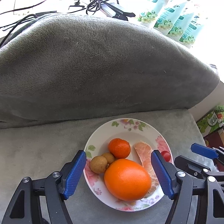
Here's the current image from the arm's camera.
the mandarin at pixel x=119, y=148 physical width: 0.041 meters
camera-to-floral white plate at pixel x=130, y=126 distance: 0.235 meters
